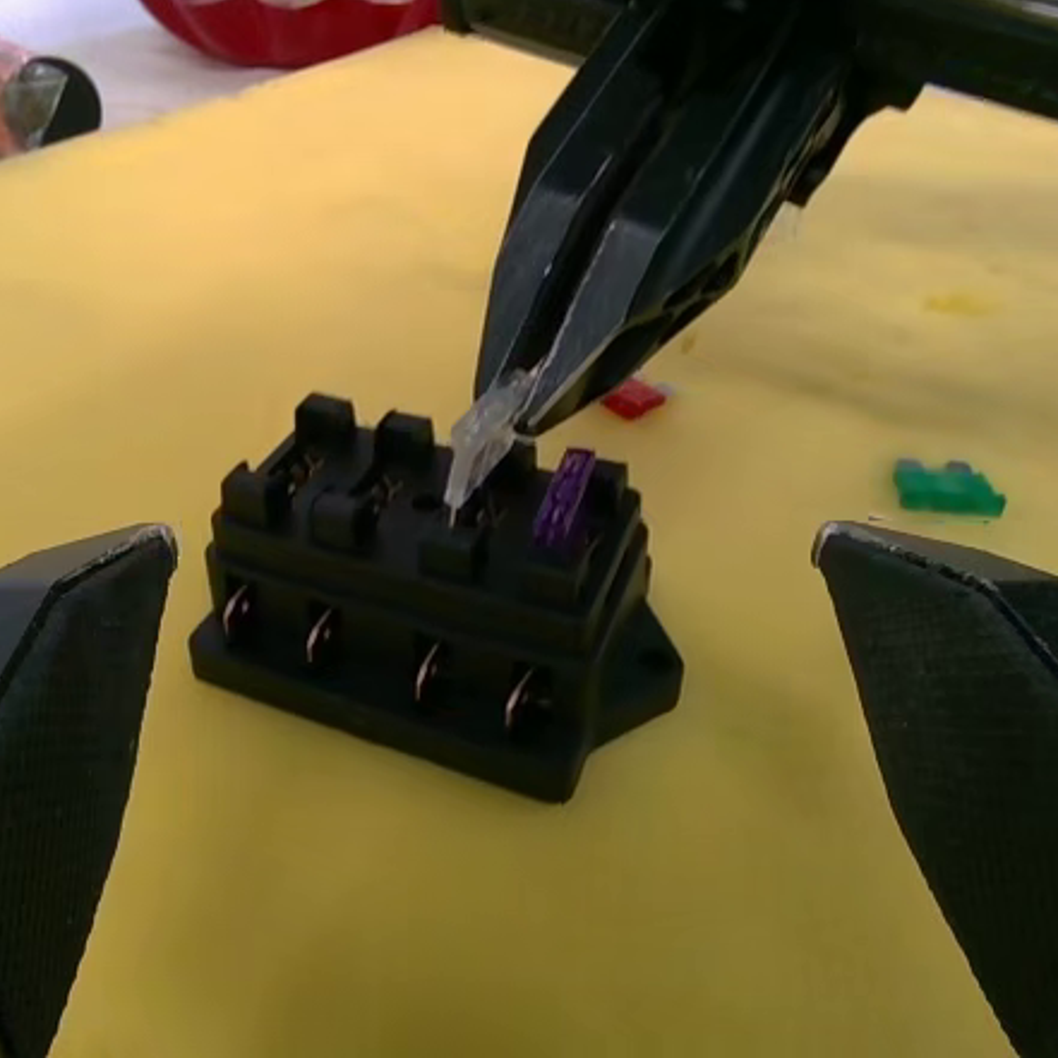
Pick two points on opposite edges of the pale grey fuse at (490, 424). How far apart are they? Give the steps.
Real span ≈ 2.2 cm
Opposite edges: (449, 477), (543, 359)
Apparent span = √((543 − 449)² + (477 − 359)²) = 151 px
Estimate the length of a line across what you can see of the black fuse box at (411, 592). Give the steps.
Real span ≈ 7.5 cm
Opposite edges: (210, 546), (675, 653)
Apparent span = √((675 − 210)² + (653 − 546)²) = 477 px
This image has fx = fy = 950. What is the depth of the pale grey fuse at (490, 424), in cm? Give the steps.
Distance = focal length × real span / apparent span = 950 × 2.2 / 151 = 13.8 cm
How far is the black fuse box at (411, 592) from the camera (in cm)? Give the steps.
Distance = focal length × real span / apparent span = 950 × 7.5 / 477 = 14.9 cm
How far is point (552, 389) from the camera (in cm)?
13.2
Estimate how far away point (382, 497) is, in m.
0.149
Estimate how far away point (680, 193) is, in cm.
13.0
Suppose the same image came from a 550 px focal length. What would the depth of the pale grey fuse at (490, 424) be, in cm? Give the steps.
Distance = focal length × real span / apparent span = 550 × 2.2 / 151 = 8.0 cm
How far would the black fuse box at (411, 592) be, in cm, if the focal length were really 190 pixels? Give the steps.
Distance = focal length × real span / apparent span = 190 × 7.5 / 477 = 3.0 cm
